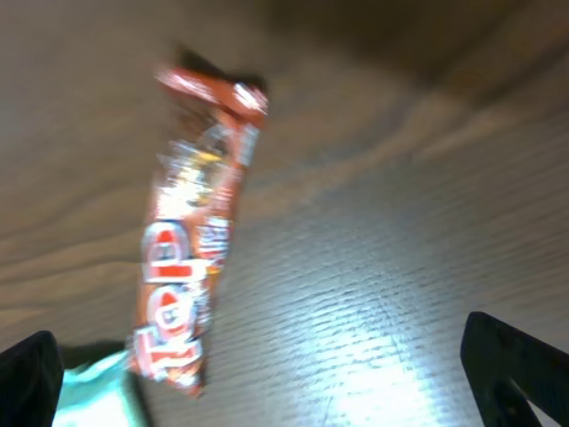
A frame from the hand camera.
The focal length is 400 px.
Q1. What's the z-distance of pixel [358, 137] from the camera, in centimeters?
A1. around 18.8 cm

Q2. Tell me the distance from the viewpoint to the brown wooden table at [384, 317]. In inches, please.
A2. around 7.9 in

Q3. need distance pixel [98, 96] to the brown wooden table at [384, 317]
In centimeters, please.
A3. around 19.0 cm

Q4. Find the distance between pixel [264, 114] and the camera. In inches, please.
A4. around 7.7 in

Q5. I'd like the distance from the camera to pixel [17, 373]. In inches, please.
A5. around 3.0 in

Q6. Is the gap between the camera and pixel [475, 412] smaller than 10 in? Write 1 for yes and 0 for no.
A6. 1

